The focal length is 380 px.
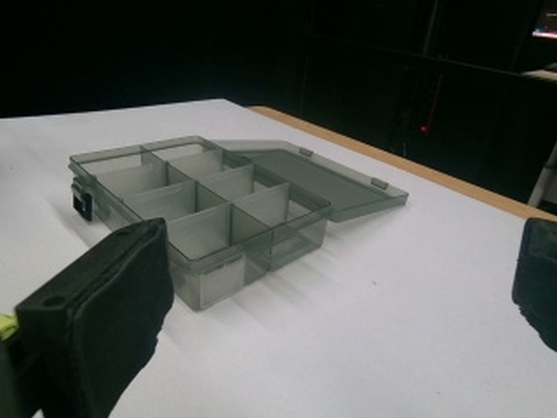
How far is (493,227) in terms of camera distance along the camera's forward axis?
1.285ft

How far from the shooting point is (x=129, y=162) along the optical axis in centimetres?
37.6

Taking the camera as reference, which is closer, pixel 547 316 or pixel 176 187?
pixel 547 316

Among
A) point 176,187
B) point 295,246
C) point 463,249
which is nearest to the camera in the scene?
point 295,246

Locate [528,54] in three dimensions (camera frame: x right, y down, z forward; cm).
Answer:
(97.1, -60.0, 138.9)

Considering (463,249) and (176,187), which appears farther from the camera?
(463,249)

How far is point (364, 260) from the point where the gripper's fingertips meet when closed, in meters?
0.212

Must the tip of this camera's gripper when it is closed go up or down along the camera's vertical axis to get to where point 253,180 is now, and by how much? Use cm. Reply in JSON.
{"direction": "up", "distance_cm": 3.4}

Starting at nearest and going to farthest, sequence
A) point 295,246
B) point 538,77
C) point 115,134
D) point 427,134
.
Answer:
1. point 295,246
2. point 115,134
3. point 538,77
4. point 427,134

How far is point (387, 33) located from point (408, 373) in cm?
167.3

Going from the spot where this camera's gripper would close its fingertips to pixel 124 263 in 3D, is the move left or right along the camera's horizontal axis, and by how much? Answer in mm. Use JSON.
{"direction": "left", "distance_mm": 45}

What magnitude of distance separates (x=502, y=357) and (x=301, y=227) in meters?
0.159

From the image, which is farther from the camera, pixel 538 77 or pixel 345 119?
pixel 345 119

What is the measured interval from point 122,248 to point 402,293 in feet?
0.803

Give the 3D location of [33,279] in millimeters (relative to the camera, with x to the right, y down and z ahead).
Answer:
(-161, 47, 262)

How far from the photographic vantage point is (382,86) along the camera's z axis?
1681 mm

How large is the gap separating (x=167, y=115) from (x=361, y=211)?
39.9cm

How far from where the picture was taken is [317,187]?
1.379ft

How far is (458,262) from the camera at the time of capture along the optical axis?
32.5 centimetres

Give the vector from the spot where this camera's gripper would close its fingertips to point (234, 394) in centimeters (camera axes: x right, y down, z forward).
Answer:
(-4.0, 9.0, 8.7)

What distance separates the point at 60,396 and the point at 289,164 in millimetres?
421

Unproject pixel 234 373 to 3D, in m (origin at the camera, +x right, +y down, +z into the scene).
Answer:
(-0.024, 0.090, 0.209)

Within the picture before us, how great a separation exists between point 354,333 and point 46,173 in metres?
0.349

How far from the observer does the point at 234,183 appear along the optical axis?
352 millimetres

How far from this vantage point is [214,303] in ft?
0.832

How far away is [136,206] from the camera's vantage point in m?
0.292

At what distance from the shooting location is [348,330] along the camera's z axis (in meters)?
0.243
